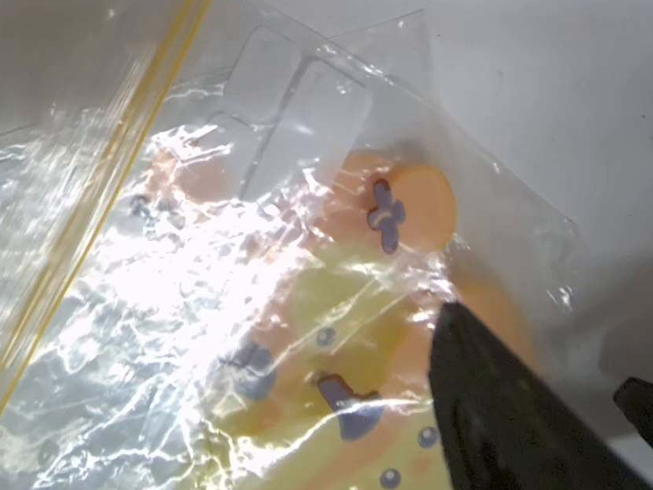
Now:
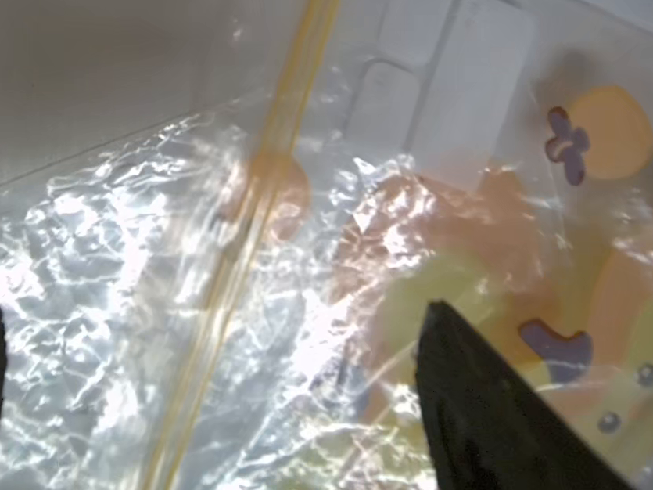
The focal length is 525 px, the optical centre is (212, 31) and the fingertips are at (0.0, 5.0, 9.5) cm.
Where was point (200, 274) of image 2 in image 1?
[122, 240]
